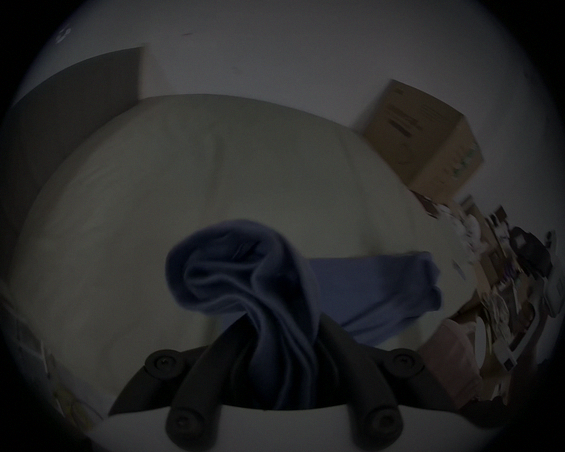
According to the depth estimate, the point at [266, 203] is 31 cm from the camera.
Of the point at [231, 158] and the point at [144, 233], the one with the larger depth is the point at [231, 158].
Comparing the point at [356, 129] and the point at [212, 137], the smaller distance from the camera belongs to the point at [212, 137].
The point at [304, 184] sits 38 cm from the camera.
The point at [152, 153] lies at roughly 28 cm from the camera.
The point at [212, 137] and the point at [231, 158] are 11 cm apart.
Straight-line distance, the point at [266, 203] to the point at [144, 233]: 21 cm.
